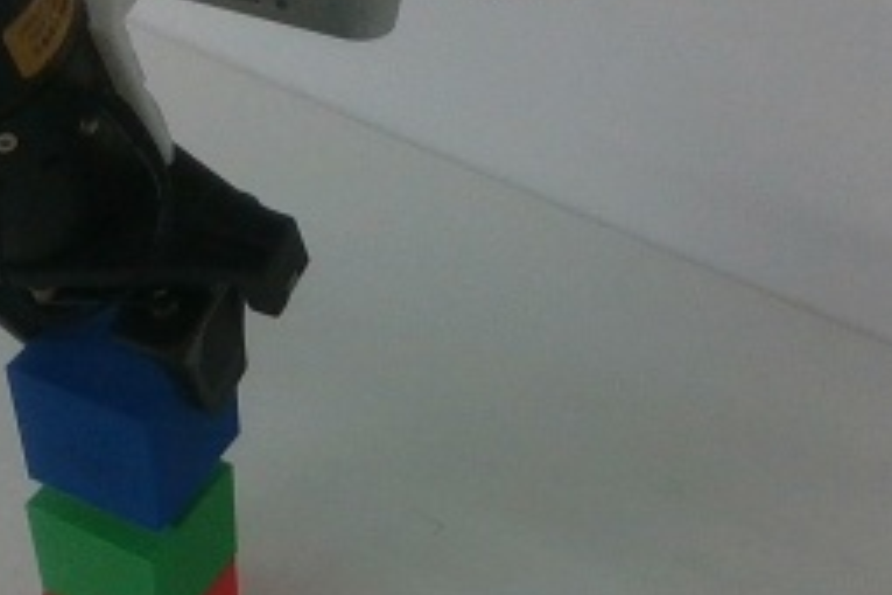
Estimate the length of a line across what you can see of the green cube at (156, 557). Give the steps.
Real size ~ 6.8 cm
Edge pixels: (40, 573), (237, 547)
Size in the image = sqrt((237 - 40)**2 + (573 - 547)**2) = 199 px
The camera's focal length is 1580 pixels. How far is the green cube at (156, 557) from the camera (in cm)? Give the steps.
Depth = focal length * real size / size in the image = 1580 * 6.8 / 199 = 54.0 cm
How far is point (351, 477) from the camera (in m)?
0.667
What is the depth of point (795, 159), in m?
0.698
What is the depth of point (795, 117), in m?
0.685
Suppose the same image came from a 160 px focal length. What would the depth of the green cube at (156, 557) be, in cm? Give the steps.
Depth = focal length * real size / size in the image = 160 * 6.8 / 199 = 5.5 cm
